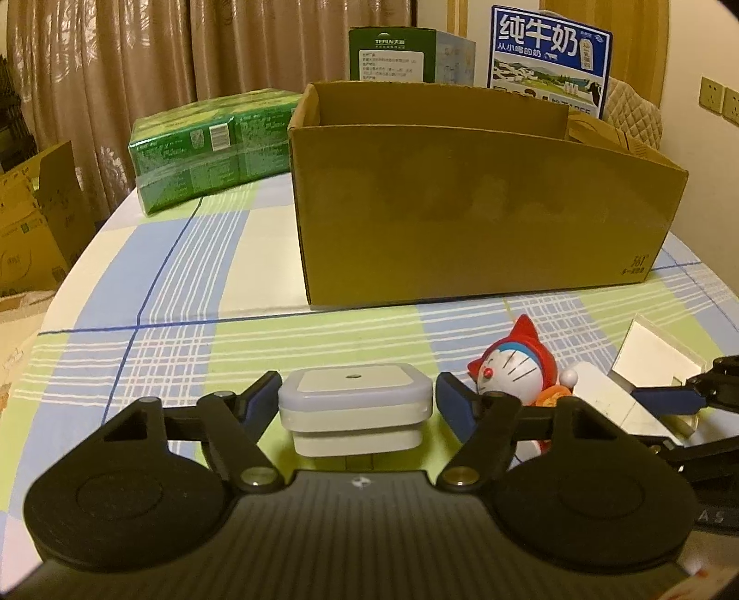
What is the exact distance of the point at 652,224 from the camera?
0.217 m

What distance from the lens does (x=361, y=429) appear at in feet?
0.397

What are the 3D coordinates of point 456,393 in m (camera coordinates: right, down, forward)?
(0.034, 0.035, 0.115)

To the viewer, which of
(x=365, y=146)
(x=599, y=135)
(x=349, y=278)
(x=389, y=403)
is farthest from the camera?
(x=599, y=135)

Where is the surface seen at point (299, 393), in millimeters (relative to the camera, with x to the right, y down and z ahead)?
(-22, 36, 118)

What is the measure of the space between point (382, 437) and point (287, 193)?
0.335 m

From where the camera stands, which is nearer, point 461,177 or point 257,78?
point 461,177

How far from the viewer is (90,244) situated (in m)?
0.319

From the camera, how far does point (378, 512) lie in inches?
2.01

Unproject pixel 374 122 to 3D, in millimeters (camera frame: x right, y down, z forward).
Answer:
(15, -190, 348)

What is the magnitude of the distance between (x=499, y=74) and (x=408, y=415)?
62.5 cm

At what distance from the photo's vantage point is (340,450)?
4.80 inches

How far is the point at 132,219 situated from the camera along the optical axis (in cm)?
35.9

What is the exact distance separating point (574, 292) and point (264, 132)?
38.6 centimetres

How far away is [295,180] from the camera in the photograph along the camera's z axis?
18.1 centimetres

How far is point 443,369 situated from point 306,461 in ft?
0.327

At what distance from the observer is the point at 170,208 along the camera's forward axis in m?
0.374

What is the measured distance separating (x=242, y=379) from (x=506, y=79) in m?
0.628

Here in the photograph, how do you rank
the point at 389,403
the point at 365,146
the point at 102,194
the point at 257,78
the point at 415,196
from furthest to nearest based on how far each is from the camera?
the point at 102,194 → the point at 257,78 → the point at 415,196 → the point at 365,146 → the point at 389,403

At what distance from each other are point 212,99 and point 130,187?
1.140 metres

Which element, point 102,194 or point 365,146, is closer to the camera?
point 365,146

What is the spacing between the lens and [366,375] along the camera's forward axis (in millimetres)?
134

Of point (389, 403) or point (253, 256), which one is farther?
point (253, 256)
